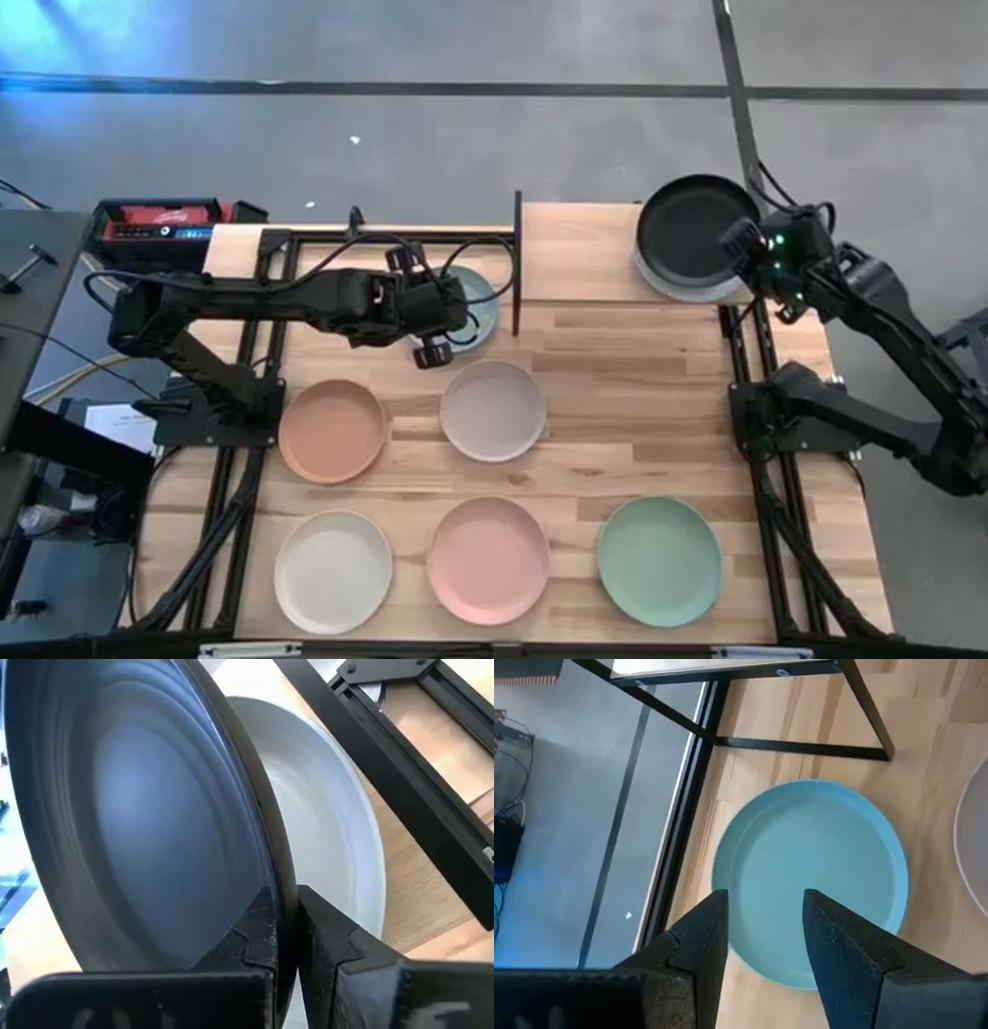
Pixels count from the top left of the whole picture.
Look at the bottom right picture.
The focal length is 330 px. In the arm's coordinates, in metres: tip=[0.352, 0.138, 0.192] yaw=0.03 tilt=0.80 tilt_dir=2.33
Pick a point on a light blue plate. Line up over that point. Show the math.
Light blue plate: at (810, 879)
Spot straight below the gripper: (891, 912)
Gap right in the image: about -0.068 m
Gap up in the image: about 0.032 m
Image right, in the arm's axes = (cos(yaw), sin(yaw)) = (cos(0.03), sin(0.03)) = (1.000, 0.030)
Image up, in the arm's axes = (-sin(yaw), cos(yaw)) = (-0.030, 1.000)
Move = gap right * image right + gap up * image up = -0.068 * (1.000, 0.030) + 0.032 * (-0.030, 1.000) = (-0.069, 0.030) m
New position = tip + move = (0.352, 0.138) + (-0.069, 0.030) = (0.283, 0.168) m
Length of the move = sqrt((-0.069)^2 + 0.030^2) = 0.075 m
Lined up before moving (within 0.02 m)? 0.075 >= 0.02, so no
